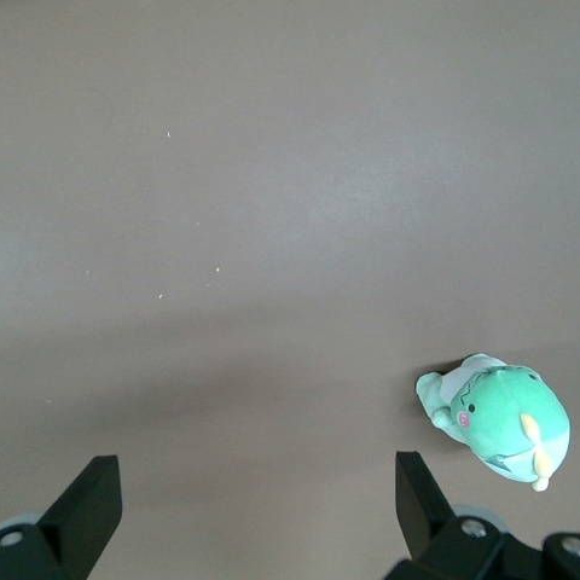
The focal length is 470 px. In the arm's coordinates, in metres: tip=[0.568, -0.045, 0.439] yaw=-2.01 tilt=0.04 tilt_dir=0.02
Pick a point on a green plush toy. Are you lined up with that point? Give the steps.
Green plush toy: at (494, 405)
Where the gripper would land: (283, 310)
Gap right in the picture ≈ 0.201 m
Gap up in the picture ≈ -0.073 m
Picture right, in the arm's axes = (cos(yaw), sin(yaw)) = (cos(-2.01), sin(-2.01)) = (-0.425, -0.905)
Picture up, in the arm's axes = (-sin(yaw), cos(yaw)) = (0.905, -0.425)
Move = gap right × picture right + gap up × picture up = 0.201 × (-0.425, -0.905) + (-0.073) × (0.905, -0.425) = (-0.151, -0.151) m
Target = tip + move = (0.568, -0.045) + (-0.151, -0.151) = (0.417, -0.196) m
Length of the move = √((-0.151)² + (-0.151)²) = 0.214 m
Lined up (within 0.02 m)? 0.214 ≥ 0.02, so no
